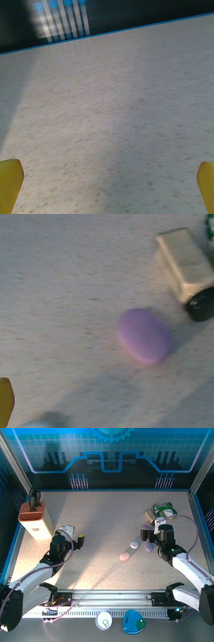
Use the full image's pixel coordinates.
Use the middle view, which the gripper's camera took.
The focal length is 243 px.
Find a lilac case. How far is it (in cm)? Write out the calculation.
Position in the image: (145, 335)
Edges: (122, 313), (165, 356)
Size in the image = √((165 − 122)² + (356 − 313)²) = 61 px
True size ≈ 6.0 cm
Distance from the camera = focal length × true size / size in the image = 243 × 6.0 / 61 = 23.9 cm
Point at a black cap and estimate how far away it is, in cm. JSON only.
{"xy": [206, 304], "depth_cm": 23.6}
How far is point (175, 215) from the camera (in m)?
0.363
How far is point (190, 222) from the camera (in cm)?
35.3
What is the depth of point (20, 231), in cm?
36.1
